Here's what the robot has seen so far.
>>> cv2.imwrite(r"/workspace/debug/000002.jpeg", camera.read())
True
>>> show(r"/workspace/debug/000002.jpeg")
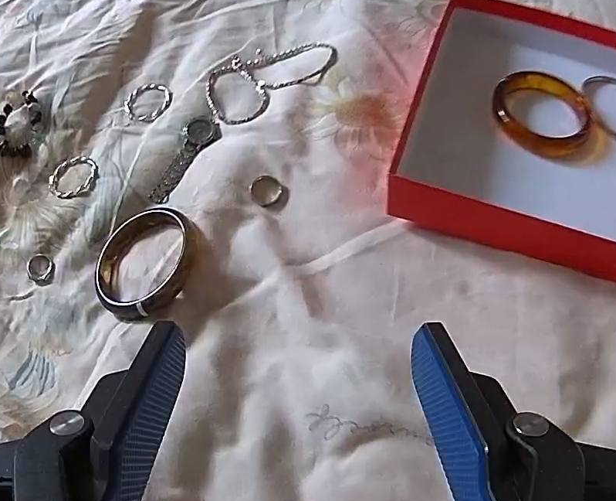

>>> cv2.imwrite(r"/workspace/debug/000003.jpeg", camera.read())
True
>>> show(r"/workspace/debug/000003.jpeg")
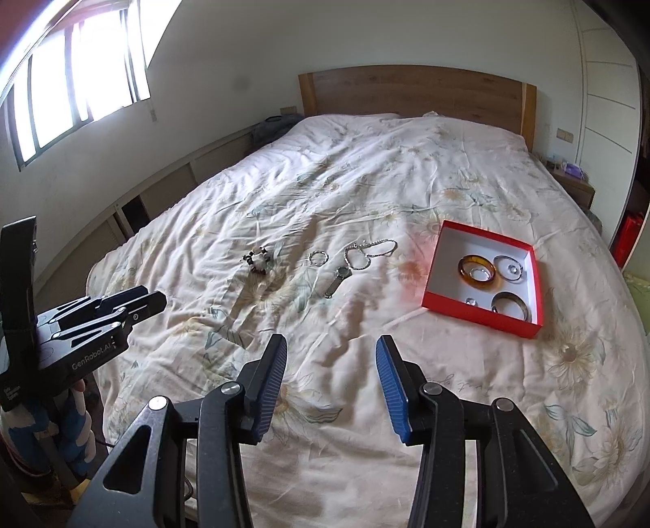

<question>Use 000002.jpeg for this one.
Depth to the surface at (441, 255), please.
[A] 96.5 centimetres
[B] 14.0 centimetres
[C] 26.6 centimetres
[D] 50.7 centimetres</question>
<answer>C</answer>
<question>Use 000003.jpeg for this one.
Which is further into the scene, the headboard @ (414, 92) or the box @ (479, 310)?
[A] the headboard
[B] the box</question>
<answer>A</answer>
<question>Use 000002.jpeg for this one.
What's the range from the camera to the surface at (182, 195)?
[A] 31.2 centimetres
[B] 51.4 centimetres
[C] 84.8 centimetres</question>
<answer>A</answer>
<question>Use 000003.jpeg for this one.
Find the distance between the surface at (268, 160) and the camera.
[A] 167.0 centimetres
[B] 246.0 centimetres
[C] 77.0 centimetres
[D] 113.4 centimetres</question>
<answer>D</answer>
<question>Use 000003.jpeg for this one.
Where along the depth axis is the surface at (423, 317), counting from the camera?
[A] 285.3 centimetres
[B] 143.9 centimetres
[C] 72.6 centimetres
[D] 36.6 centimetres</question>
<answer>D</answer>
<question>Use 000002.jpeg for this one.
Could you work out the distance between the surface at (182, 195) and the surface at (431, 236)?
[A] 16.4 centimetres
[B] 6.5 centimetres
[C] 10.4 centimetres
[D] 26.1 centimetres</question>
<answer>A</answer>
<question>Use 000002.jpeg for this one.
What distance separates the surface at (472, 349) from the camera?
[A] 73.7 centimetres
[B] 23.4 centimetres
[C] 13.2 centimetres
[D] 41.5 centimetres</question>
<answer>B</answer>
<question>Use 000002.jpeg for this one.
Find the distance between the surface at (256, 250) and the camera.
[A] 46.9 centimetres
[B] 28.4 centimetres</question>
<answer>B</answer>
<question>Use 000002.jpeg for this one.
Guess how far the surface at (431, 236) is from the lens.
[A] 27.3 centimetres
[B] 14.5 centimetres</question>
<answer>A</answer>
